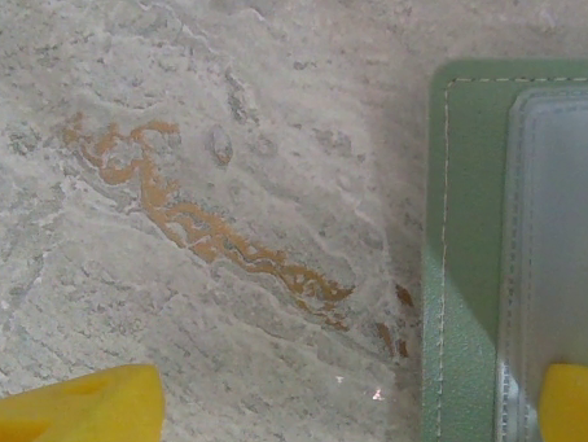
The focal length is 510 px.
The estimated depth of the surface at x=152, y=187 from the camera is 112 mm.
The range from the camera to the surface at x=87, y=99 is 113 mm.
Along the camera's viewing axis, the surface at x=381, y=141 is 95 mm out.
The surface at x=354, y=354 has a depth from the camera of 105 mm.
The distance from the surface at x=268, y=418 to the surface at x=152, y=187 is 56 mm.
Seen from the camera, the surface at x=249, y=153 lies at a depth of 104 mm.
